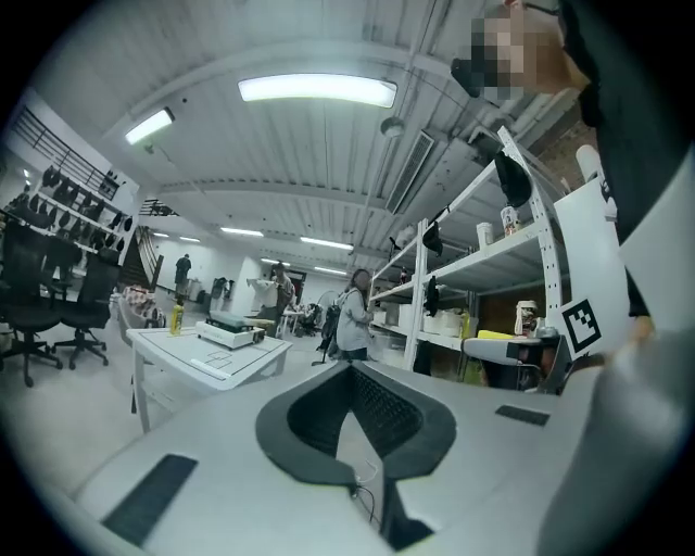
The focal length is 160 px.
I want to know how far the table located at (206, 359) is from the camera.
About 489 mm.
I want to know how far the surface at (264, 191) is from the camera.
About 2312 mm.
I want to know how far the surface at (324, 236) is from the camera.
About 4224 mm.
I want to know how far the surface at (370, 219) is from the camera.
About 3105 mm.
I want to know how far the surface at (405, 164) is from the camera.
About 1491 mm.
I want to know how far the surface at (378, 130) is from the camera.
About 1345 mm.
